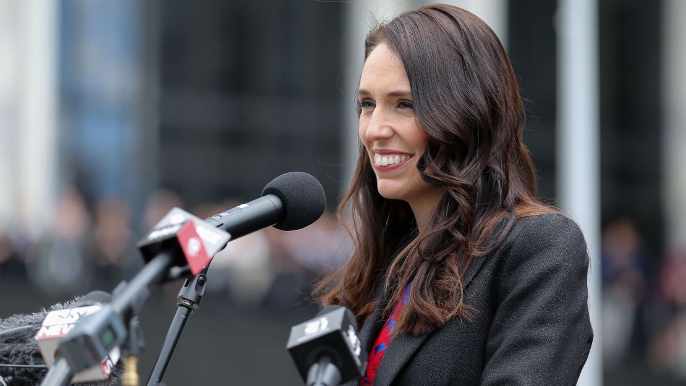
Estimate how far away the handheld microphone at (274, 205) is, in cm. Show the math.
Edges: (230, 240), (321, 184)
Physical size across the view ~ 28.3 cm
Size in pixels = sqrt((321 - 230)**2 + (240 - 184)**2) = 107 px
Focal length ~ 1830 px
Depth = focal length * physical size / size in pixels = 1830 * 28.3 / 107 = 484.0 cm
